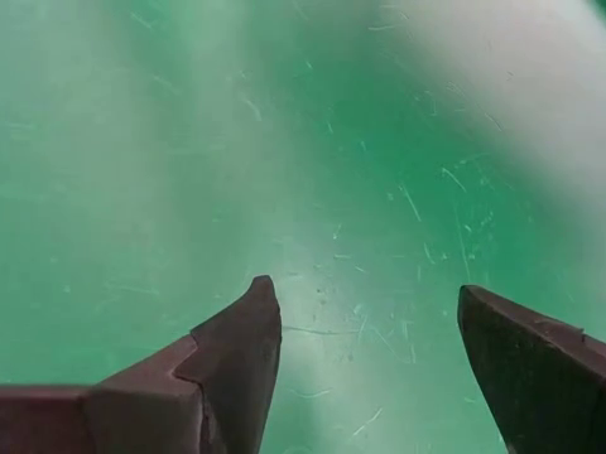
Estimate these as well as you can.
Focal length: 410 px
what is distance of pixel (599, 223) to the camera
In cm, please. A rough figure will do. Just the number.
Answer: 27
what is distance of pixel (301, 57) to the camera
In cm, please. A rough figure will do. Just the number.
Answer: 26
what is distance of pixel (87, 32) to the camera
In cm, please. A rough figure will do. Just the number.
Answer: 23
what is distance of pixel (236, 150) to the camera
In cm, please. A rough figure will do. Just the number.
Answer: 23
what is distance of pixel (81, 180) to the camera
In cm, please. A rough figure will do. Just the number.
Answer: 20
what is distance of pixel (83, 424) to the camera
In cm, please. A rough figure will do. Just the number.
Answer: 4
